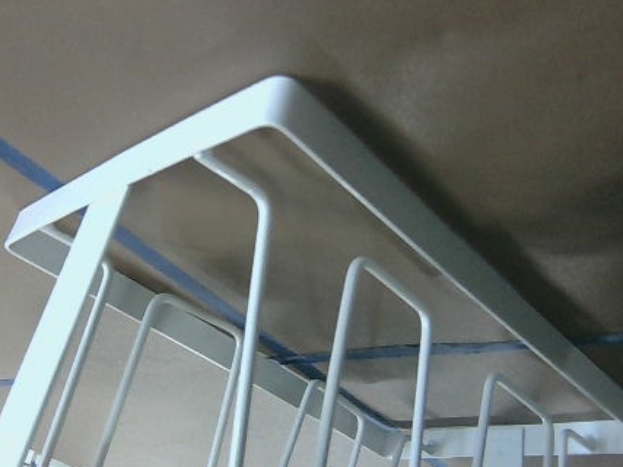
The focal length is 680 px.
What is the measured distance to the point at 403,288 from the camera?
21.1 cm

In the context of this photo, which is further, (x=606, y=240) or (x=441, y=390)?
(x=441, y=390)

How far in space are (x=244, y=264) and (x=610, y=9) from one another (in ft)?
0.469

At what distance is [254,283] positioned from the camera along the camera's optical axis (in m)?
0.169

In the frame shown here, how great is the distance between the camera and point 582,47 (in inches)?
5.32

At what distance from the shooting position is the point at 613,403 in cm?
25.5

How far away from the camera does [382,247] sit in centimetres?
21.0

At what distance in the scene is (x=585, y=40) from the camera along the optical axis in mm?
134

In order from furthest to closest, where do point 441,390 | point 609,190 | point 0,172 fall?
point 441,390 → point 0,172 → point 609,190

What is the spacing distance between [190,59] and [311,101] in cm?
3.0

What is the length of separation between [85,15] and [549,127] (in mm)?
106

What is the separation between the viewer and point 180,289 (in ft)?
0.860

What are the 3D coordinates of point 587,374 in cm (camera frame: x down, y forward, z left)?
(4.9, 24.3, -9.6)

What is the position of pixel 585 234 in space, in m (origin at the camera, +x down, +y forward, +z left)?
(0.000, 0.187, -0.073)

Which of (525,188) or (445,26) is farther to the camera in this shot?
(525,188)

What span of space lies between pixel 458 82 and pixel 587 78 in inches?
0.99

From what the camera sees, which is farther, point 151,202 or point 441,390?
point 441,390

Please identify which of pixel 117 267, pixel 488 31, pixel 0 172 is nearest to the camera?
pixel 488 31

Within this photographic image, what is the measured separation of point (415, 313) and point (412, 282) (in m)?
0.024

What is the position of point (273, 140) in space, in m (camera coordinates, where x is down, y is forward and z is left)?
(-0.024, 0.175, 0.010)

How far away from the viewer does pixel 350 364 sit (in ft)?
0.973

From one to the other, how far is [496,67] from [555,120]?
0.067 feet

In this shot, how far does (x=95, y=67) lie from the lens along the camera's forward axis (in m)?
0.162
